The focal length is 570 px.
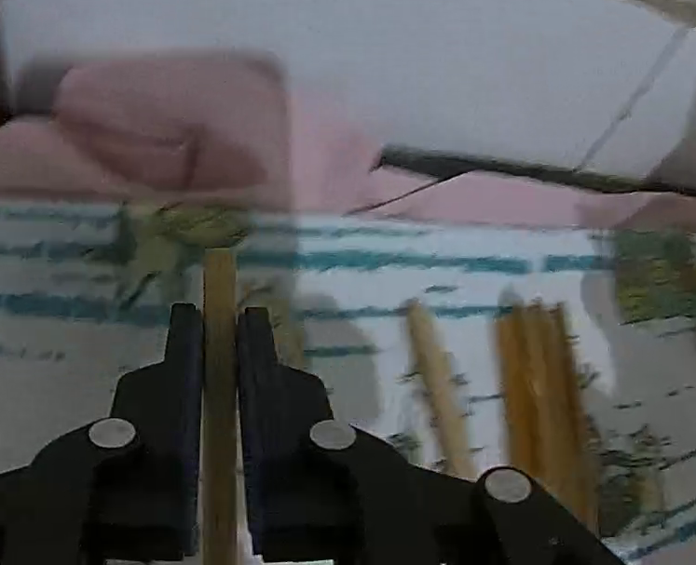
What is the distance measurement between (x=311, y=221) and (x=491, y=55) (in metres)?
0.078

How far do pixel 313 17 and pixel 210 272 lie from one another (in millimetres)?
76

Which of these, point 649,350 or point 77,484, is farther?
point 649,350

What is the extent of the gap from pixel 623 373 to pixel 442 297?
8.1cm

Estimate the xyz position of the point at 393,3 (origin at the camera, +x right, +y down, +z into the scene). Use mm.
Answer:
(15, -75, 145)

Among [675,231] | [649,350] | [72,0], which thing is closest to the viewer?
[72,0]

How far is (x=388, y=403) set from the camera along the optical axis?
15.8 centimetres

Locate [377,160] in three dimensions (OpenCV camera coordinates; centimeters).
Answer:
(1.1, -4.3, 20.0)

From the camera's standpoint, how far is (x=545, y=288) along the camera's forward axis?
0.189 m

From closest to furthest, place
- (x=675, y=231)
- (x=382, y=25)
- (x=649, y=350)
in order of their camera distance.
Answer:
(x=382, y=25), (x=649, y=350), (x=675, y=231)

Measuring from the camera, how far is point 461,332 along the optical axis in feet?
0.568

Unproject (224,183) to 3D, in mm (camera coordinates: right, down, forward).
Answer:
(-32, -26, 146)

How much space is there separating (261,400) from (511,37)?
13.3cm

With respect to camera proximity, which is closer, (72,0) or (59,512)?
(59,512)

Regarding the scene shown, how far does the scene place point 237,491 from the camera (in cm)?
11.8

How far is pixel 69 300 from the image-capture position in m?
0.130

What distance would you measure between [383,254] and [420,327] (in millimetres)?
24

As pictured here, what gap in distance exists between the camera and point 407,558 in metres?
0.064

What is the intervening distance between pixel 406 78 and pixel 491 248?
61 mm

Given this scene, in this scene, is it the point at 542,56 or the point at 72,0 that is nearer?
the point at 72,0

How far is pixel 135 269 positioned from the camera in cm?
13.5

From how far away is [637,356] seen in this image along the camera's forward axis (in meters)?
0.196

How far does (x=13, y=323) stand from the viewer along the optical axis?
0.407 feet
